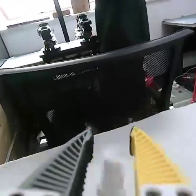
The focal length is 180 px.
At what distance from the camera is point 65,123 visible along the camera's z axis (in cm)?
57.7

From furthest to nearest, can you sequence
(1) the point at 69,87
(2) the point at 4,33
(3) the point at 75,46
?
(2) the point at 4,33 → (3) the point at 75,46 → (1) the point at 69,87

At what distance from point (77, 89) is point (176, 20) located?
1.642 meters

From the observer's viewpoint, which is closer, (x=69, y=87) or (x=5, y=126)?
(x=69, y=87)

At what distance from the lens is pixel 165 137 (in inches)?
15.26

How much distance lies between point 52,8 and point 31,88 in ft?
5.384

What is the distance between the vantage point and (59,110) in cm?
55.1

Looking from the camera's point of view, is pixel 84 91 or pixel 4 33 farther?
pixel 4 33

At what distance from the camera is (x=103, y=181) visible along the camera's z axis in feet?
1.083

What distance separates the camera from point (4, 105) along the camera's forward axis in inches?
56.59

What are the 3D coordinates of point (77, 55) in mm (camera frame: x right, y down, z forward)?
(-131, -263, 1158)

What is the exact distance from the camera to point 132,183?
1.021 feet

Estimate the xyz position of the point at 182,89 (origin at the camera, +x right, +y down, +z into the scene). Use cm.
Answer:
(83.0, -8.2, 177.5)

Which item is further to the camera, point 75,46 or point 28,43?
point 28,43

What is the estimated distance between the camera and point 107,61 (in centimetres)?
42.6

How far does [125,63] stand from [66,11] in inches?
63.60

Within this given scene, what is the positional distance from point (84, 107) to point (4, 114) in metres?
1.059

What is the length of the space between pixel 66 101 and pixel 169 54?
0.306 meters

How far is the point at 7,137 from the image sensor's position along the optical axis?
52.34 inches

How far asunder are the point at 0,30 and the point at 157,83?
179.0 cm

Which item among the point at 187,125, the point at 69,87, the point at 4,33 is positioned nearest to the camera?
the point at 187,125

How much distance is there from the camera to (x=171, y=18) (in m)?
1.807

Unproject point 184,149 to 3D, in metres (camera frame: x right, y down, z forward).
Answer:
(0.167, 0.099, 0.349)
